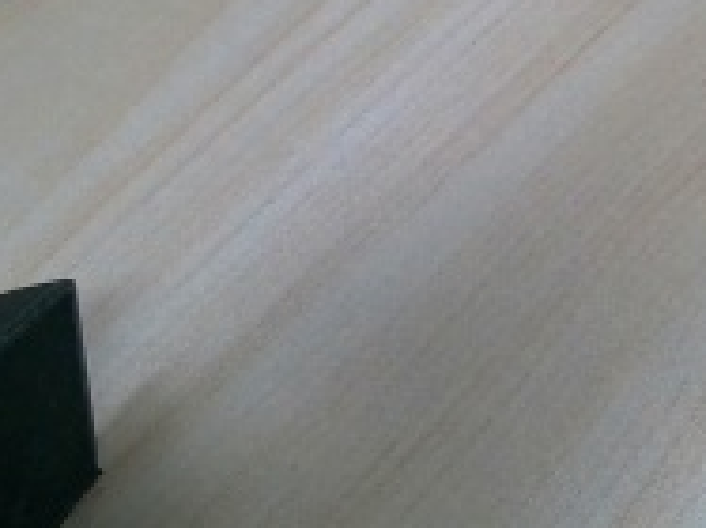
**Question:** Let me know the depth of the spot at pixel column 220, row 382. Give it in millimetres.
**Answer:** 103

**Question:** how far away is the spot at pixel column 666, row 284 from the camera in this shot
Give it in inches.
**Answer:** 4.1

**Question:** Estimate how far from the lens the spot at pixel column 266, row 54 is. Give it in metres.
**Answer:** 0.126

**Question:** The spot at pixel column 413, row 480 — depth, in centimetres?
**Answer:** 9.6

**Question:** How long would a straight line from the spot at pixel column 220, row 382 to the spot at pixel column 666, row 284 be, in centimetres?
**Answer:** 5.9

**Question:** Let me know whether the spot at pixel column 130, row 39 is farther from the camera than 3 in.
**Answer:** Yes

